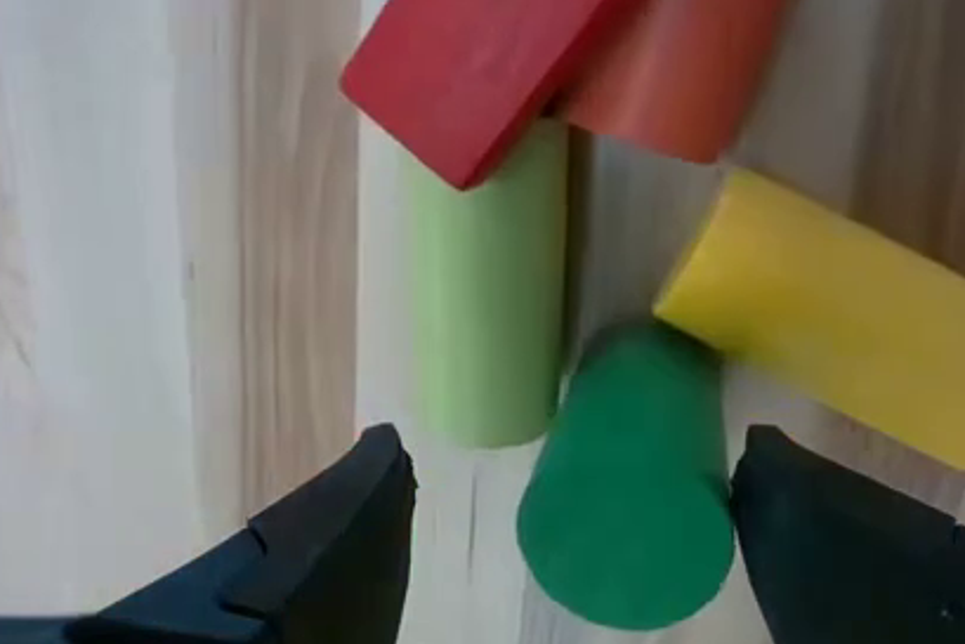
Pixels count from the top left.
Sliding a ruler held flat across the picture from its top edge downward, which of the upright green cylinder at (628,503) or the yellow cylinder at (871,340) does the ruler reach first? the yellow cylinder
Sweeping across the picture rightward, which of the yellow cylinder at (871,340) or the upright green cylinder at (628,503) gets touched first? the upright green cylinder
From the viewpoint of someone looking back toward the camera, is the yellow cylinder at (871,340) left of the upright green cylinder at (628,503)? yes
